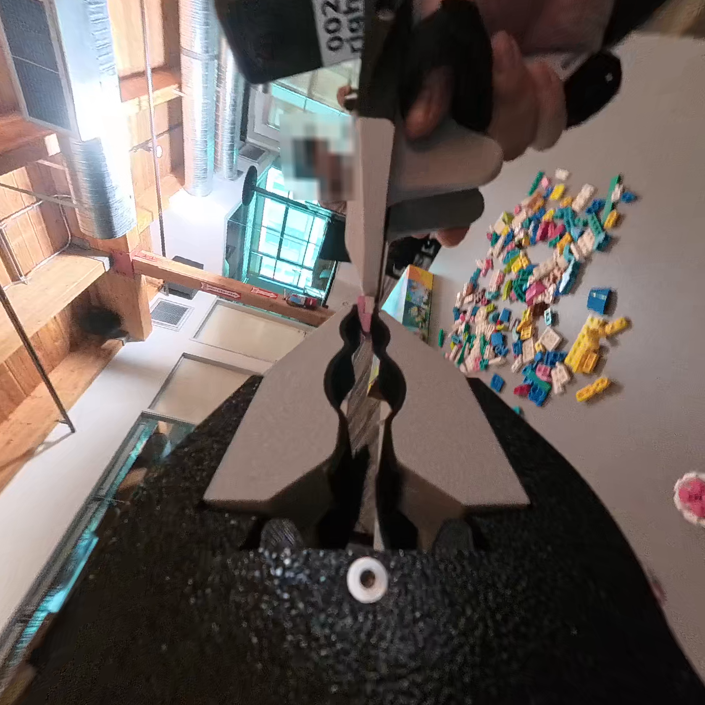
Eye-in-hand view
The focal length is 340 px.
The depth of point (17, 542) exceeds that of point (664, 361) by 277.0 centimeters.
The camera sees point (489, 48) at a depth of 12.4 centimeters.
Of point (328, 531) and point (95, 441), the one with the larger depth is point (95, 441).
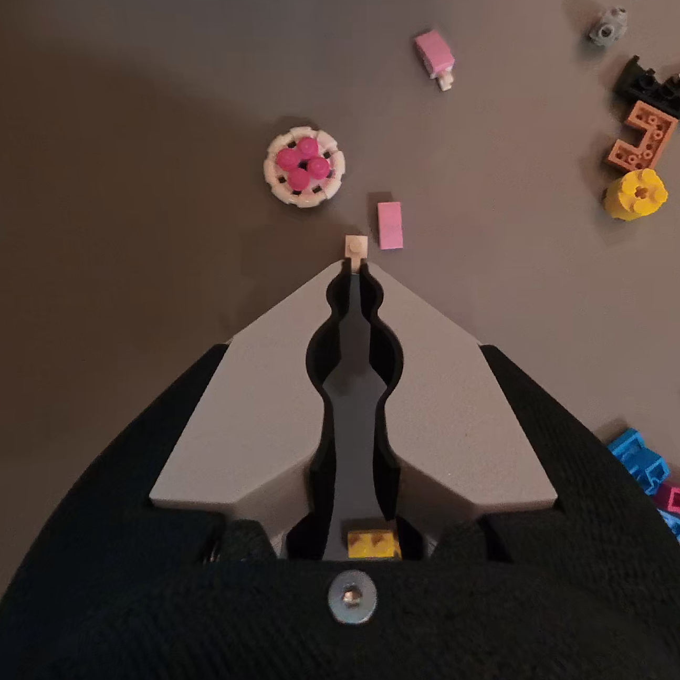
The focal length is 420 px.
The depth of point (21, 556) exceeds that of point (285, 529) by 8.8 centimeters.
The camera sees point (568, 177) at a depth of 14.8 centimeters.
